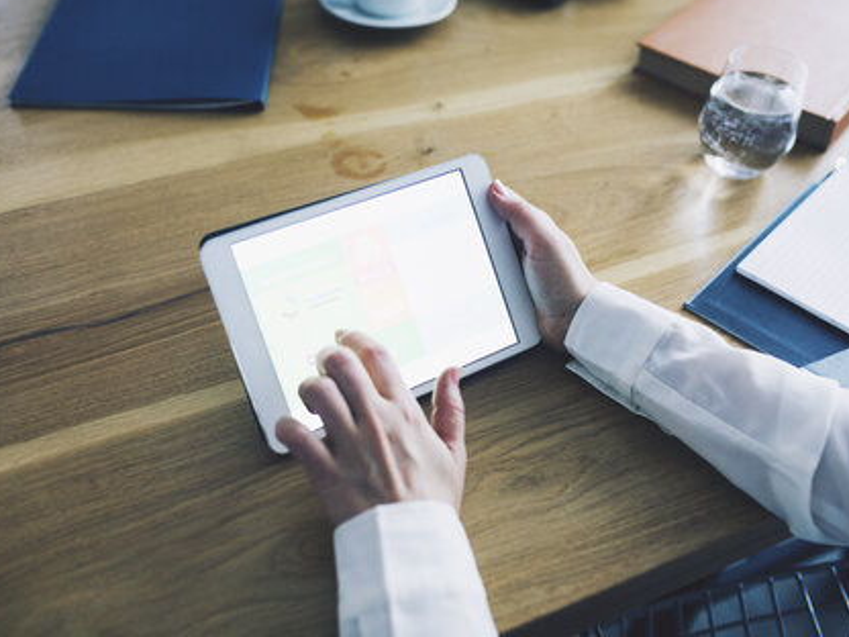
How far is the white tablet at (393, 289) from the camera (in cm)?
56.9
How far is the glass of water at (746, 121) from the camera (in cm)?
77.1
